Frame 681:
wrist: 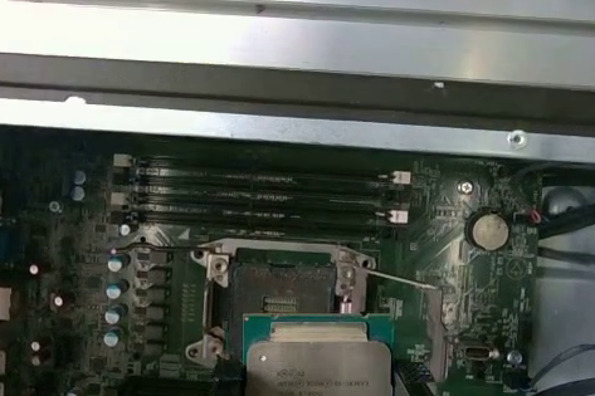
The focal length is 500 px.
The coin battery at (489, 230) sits 28 cm from the camera.
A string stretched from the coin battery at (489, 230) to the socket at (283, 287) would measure 12 cm.
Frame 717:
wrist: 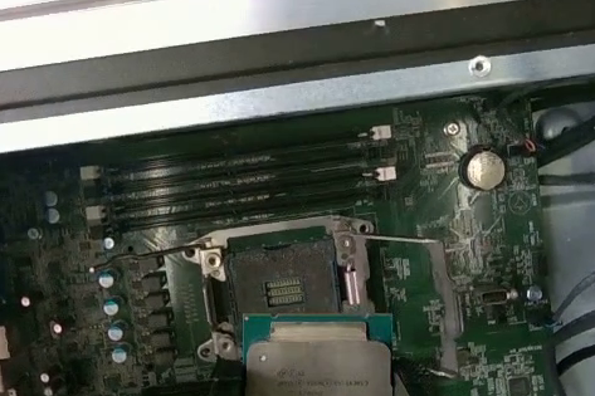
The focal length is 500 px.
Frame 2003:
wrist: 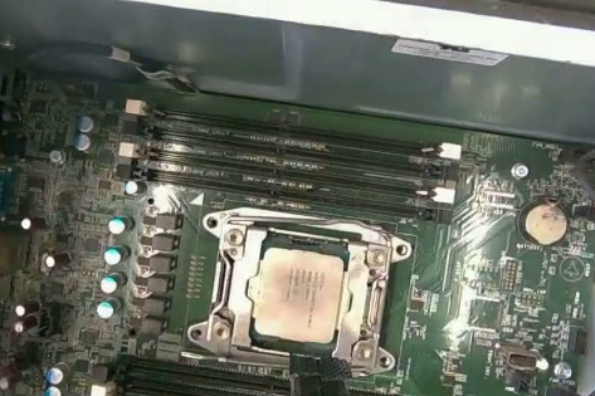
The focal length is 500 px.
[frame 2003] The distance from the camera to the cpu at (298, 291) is 24 cm.
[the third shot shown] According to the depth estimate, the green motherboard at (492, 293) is 25 cm from the camera.
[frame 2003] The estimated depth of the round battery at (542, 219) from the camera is 24 cm.
